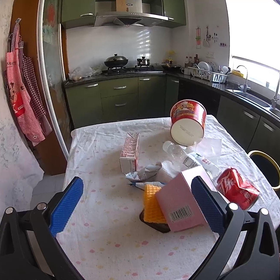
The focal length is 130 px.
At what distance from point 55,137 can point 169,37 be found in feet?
7.27

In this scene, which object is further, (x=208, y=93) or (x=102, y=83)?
(x=102, y=83)

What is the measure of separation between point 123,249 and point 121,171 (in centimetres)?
19.7

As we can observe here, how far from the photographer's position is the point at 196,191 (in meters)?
0.10

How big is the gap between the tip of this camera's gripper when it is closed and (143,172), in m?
0.14

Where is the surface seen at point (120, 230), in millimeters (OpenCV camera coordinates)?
(-36, 170, 206)

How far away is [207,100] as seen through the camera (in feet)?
3.48

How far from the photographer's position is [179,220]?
0.16 m

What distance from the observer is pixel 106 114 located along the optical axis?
1551 millimetres

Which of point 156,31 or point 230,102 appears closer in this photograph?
point 230,102

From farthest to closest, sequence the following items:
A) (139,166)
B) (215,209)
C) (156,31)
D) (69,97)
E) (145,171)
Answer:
(156,31)
(69,97)
(139,166)
(145,171)
(215,209)

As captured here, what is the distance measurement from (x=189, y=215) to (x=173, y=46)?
239.2cm

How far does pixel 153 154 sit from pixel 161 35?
2188 mm

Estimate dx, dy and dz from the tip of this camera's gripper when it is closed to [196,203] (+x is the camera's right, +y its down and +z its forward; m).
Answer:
(0.072, 0.038, 0.005)

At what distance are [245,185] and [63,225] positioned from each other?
0.32 metres

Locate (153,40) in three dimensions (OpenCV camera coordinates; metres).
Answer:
(0.221, -1.580, 1.667)

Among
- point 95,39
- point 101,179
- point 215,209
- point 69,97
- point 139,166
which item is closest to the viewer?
point 215,209

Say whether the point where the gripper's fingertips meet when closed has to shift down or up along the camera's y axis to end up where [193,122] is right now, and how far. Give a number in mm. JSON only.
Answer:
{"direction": "up", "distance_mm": 88}

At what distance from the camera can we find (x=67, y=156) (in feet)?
3.41

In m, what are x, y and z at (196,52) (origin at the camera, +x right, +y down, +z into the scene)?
(0.831, -1.272, 1.483)

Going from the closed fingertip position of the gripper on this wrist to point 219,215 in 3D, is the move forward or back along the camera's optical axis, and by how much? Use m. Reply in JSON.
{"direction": "back", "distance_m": 0.069}

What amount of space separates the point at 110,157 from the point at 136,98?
1337 millimetres

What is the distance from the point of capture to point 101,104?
147.3 cm

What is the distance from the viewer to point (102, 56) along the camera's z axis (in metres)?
1.57

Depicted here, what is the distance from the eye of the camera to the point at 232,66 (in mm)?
1133

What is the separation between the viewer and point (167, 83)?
1572mm

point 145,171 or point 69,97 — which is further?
point 69,97
